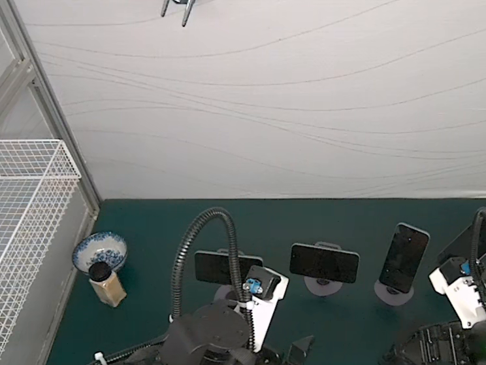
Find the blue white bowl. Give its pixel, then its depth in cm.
(98, 245), 110.3 cm
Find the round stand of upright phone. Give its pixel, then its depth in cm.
(386, 294), 106.2 cm
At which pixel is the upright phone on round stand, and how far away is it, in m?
(407, 250), 0.961 m
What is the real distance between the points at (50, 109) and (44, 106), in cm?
1.2
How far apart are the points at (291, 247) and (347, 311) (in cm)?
19.9
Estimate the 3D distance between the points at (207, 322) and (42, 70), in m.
0.804
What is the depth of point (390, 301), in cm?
105.4
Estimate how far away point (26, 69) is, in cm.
95.0
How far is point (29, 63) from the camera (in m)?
0.942
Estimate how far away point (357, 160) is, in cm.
117.5
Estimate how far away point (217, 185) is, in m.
1.250
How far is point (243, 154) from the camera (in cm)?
115.4
